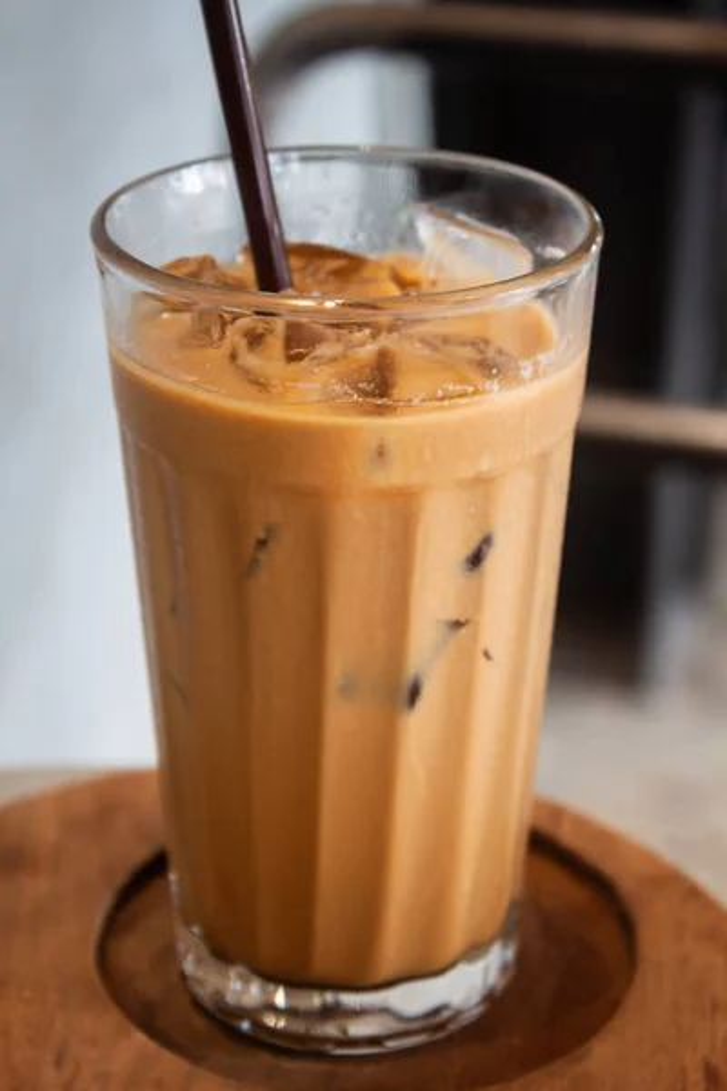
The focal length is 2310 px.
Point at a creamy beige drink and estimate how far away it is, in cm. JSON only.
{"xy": [348, 571], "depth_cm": 38.2}
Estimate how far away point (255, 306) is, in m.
0.367
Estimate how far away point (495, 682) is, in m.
0.405
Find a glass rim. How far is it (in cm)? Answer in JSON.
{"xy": [353, 304], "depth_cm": 36.4}
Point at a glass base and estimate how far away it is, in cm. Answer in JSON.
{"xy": [348, 1008], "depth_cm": 41.8}
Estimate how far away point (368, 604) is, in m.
0.385
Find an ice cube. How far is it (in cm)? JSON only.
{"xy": [466, 248], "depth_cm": 42.5}
